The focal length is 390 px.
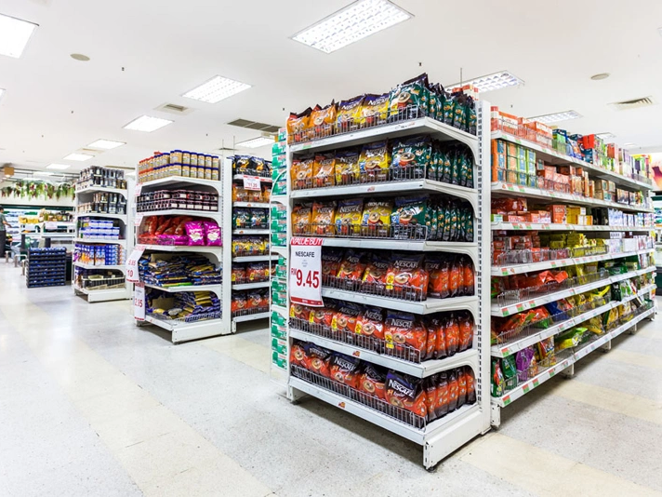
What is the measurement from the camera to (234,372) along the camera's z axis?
3534mm

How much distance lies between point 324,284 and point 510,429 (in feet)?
5.05

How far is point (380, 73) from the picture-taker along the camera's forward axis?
6070 millimetres

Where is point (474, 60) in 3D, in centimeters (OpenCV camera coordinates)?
(200, -263, 554)

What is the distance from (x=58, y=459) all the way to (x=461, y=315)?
8.08ft

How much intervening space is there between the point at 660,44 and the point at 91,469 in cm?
728

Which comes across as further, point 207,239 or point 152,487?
point 207,239

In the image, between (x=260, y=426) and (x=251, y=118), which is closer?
(x=260, y=426)

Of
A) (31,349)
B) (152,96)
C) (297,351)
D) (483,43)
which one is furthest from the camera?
(152,96)

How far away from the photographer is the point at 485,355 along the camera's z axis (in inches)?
97.9

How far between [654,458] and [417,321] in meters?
1.55

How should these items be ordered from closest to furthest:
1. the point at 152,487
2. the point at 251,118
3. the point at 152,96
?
the point at 152,487 < the point at 152,96 < the point at 251,118

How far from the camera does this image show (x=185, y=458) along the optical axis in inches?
84.8

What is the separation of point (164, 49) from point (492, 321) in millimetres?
5247

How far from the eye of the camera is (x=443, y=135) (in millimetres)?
2390

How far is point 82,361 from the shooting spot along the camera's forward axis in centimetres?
374

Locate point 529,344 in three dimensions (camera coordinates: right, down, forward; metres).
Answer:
(1.38, 0.67, 2.78)

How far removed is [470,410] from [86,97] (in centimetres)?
804

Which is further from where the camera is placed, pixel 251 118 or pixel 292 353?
pixel 251 118

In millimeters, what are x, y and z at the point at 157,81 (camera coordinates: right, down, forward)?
(-2848, -2738, 6360)

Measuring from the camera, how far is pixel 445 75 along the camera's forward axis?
6120 mm

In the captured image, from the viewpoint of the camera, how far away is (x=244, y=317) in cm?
510

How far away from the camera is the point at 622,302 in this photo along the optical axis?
4563 millimetres
